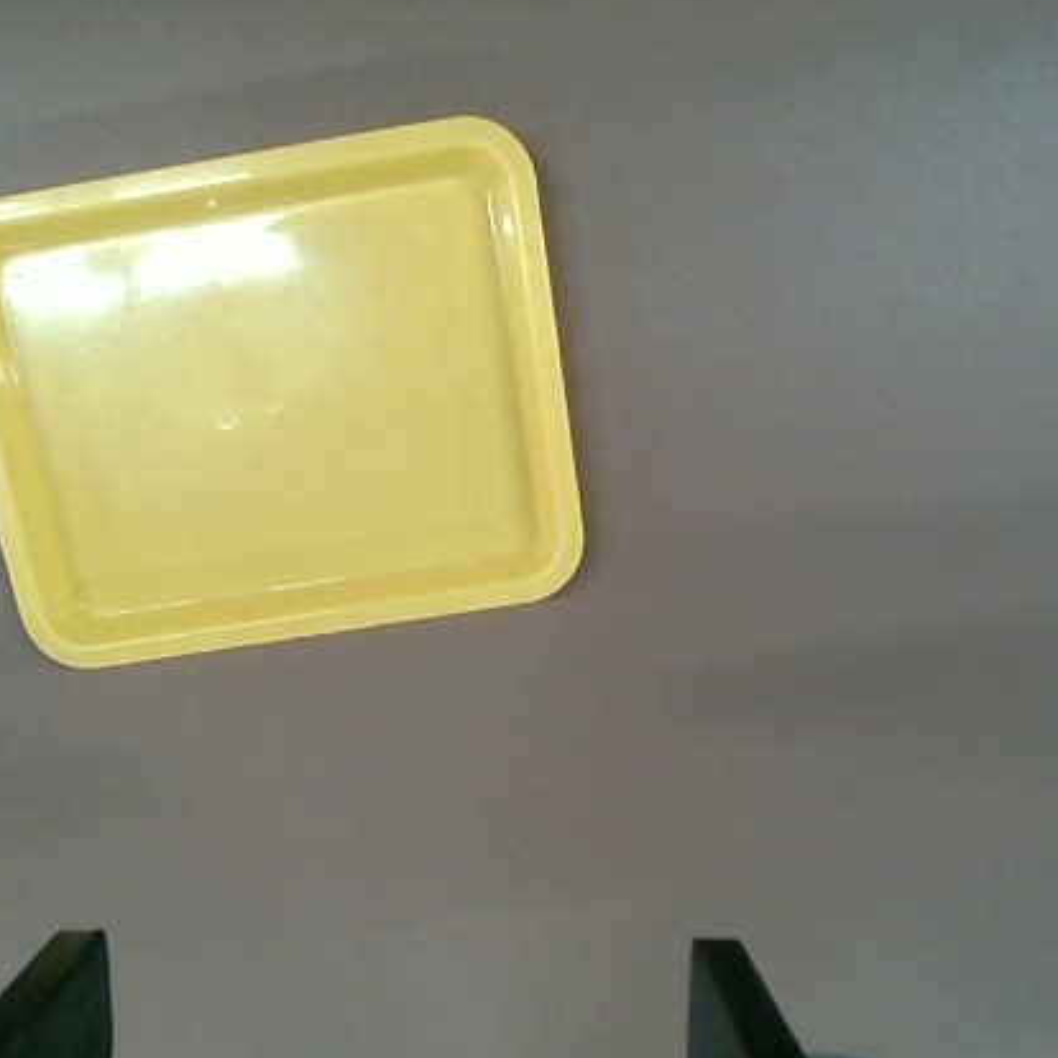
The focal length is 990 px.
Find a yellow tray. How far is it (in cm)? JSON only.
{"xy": [264, 389], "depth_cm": 57.6}
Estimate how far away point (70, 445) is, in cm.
58.4
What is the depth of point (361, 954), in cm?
66.3
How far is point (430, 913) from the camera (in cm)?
65.4
